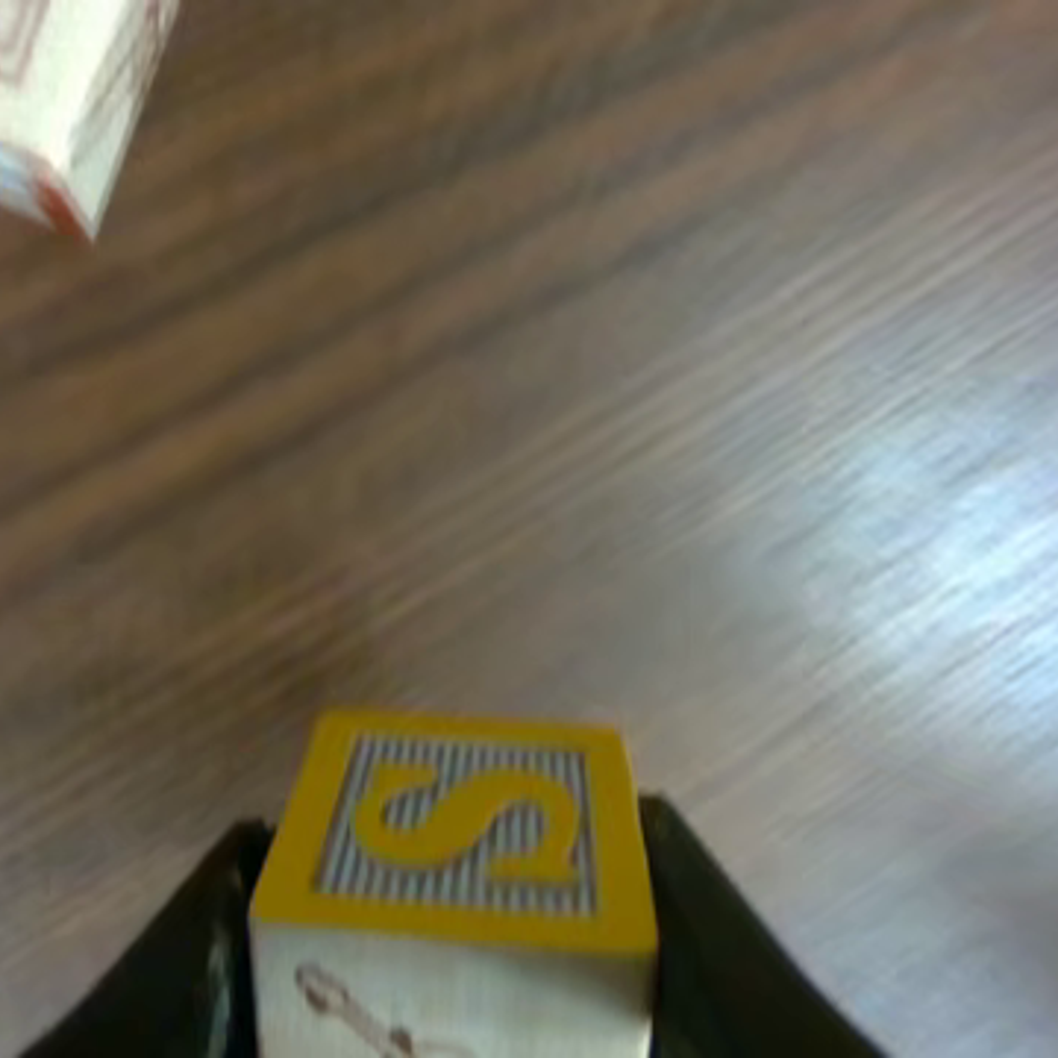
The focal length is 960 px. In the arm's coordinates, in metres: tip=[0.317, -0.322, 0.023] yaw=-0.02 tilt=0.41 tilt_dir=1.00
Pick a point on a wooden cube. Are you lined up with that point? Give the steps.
Wooden cube: at (448, 909)
Where the gripper would land: (417, 869)
Error right in the image: about -0.002 m
Error up in the image: about 0.008 m (measured in the arm's xy plane; from this camera angle, the point appears below the landing spot)
Image right, in the arm's axes = (cos(yaw), sin(yaw)) = (cos(-0.02), sin(-0.02)) = (1.000, -0.020)
Image up, in the arm's axes = (-sin(yaw), cos(yaw)) = (0.020, 1.000)
Move = error right * image right + error up * image up = -0.002 * (1.000, -0.020) + 0.008 * (0.020, 1.000) = (-0.002, 0.008) m
Goal = tip + move = (0.317, -0.322) + (-0.002, 0.008) = (0.315, -0.314) m
Distance to move = sqrt((-0.002)^2 + 0.008^2) = 0.008 m
Lined up (within 0.02 m)? 0.008 < 0.02, so yes
